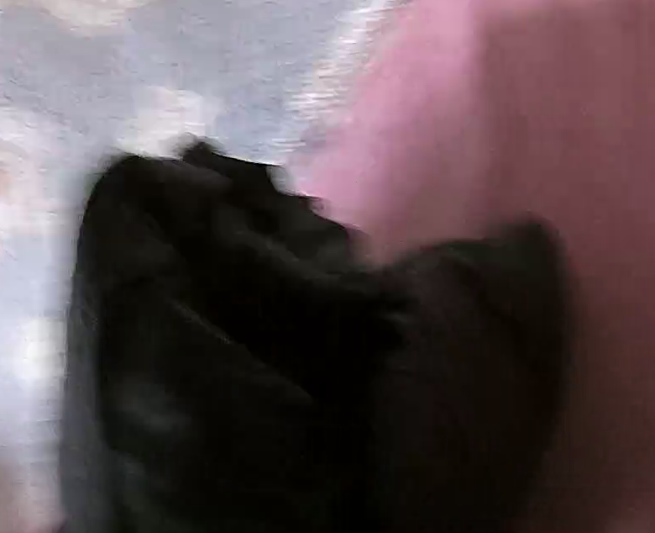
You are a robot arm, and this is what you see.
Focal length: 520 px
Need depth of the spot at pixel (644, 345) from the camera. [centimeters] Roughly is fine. About 13 cm from the camera.
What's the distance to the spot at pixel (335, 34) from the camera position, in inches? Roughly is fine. About 19 in from the camera.
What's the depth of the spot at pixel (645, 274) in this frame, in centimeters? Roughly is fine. It's 14 cm away.
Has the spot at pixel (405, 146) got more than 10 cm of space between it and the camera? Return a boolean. True
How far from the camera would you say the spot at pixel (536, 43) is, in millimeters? Somewhere near 243 mm.
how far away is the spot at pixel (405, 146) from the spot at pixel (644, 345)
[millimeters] I get 209 mm.
